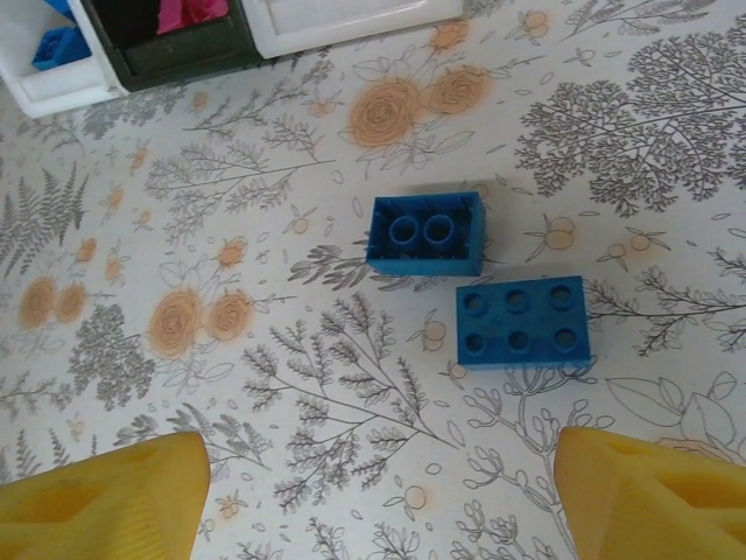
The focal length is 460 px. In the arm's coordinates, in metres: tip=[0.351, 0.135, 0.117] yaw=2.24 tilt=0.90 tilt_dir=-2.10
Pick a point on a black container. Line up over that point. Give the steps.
Black container: pixel (146, 58)
Going straight down, the gripper lands at: (486, 454)
Offset right in the picture ≈ -0.190 m
Offset up in the picture ≈ 0.248 m
Picture right, in the arm's axes = (cos(yaw), sin(yaw)) = (cos(2.24), sin(2.24)) = (-0.620, 0.784)
Picture up, in the arm's axes = (-sin(yaw), cos(yaw)) = (-0.784, -0.620)
Move = offset right * picture right + offset up * picture up = -0.190 * (-0.620, 0.784) + 0.248 * (-0.784, -0.620) = (-0.077, -0.303) m
New position = tip + move = (0.351, 0.135) + (-0.077, -0.303) = (0.274, -0.168) m
Distance to move = sqrt((-0.077)^2 + (-0.303)^2) = 0.313 m
Lined up to begin with (within 0.02 m)? 0.313 >= 0.02, so no
